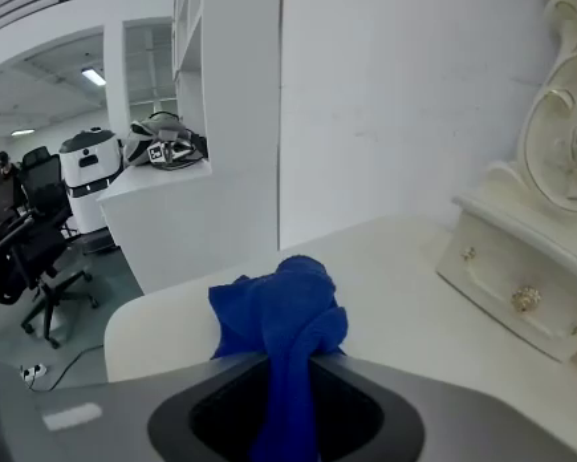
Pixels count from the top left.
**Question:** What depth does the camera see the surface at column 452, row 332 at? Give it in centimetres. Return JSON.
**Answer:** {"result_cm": 12.5}

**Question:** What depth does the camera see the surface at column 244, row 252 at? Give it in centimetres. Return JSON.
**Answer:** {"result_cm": 80.8}

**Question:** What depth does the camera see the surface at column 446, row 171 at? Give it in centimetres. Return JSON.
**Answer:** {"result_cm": 28.4}

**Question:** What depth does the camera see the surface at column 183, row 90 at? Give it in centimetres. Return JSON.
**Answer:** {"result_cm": 95.0}

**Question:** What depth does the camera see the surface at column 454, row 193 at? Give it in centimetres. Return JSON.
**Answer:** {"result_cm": 27.8}

